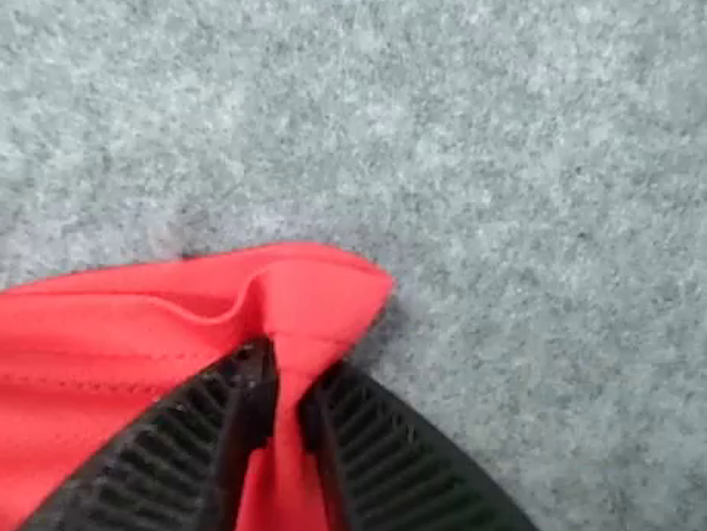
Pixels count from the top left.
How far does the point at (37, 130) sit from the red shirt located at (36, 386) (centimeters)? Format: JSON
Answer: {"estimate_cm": 4.3}
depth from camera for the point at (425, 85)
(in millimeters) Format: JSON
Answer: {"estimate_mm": 119}
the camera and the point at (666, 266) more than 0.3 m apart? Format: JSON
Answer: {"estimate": false}
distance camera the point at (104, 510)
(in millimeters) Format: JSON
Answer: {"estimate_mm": 87}
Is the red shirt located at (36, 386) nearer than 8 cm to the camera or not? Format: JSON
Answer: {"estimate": false}
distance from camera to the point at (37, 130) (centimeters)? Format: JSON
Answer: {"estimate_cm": 11.6}
